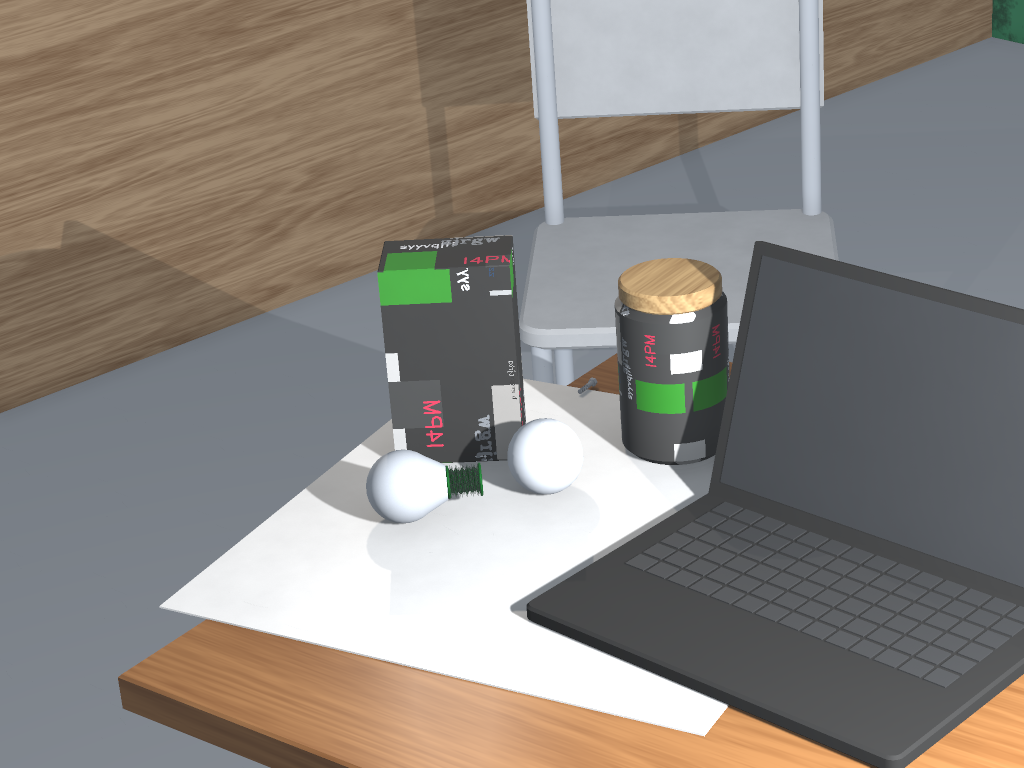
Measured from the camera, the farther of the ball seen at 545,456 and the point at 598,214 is the point at 598,214.
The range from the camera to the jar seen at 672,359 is 1.78 m.
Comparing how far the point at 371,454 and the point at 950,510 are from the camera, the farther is the point at 371,454.
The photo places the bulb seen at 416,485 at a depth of 1.74 m.
